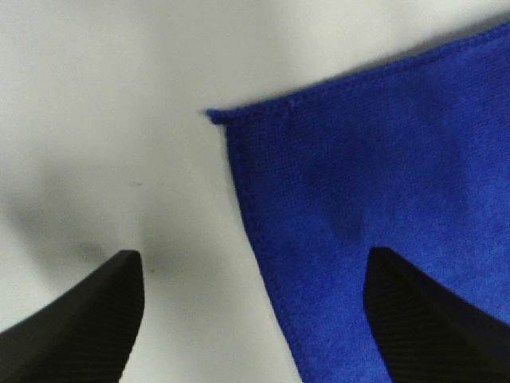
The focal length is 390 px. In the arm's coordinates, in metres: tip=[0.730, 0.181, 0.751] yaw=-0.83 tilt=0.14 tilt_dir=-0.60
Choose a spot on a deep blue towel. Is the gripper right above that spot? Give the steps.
Deep blue towel: at (388, 155)
Spot straight below the gripper: (245, 247)
Offset right in the picture ≈ 0.050 m
Offset up in the picture ≈ 0.032 m
Picture right, in the arm's axes = (cos(yaw), sin(yaw)) = (cos(-0.83), sin(-0.83)) = (0.675, -0.738)
Picture up, in the arm's axes = (-sin(yaw), cos(yaw)) = (0.738, 0.675)
Move = offset right × picture right + offset up × picture up = 0.050 × (0.675, -0.738) + 0.032 × (0.738, 0.675) = (0.057, -0.015) m
Target = tip + move = (0.730, 0.181) + (0.057, -0.015) = (0.787, 0.166) m
Length of the move = √(0.057² + (-0.015)²) = 0.059 m
Lined up (within 0.02 m)? 0.059 ≥ 0.02, so no
